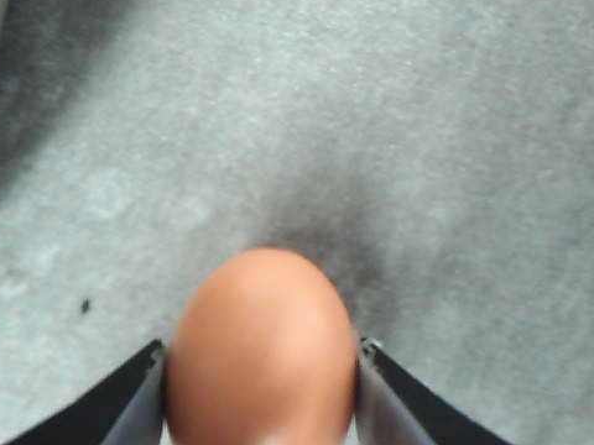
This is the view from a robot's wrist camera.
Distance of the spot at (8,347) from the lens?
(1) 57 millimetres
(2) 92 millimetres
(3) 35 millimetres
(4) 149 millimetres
4
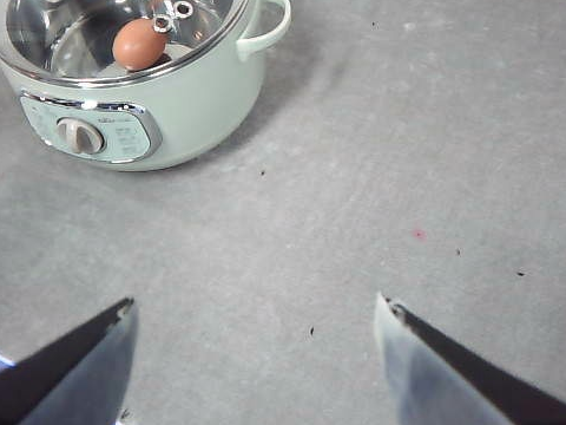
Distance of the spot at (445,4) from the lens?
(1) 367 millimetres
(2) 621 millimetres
2
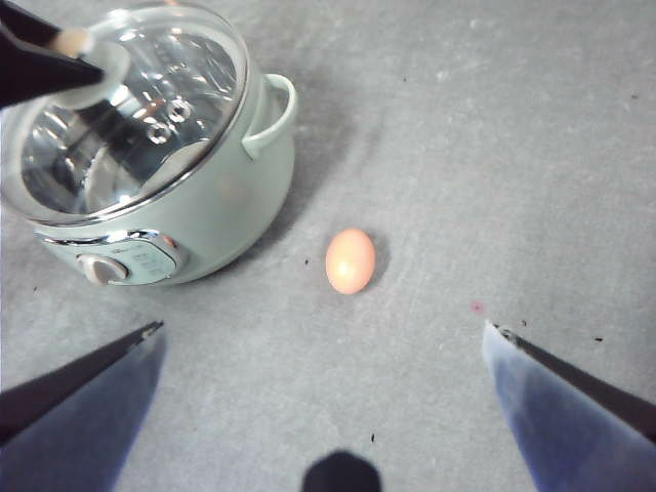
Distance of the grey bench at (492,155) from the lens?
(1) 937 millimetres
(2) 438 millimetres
2
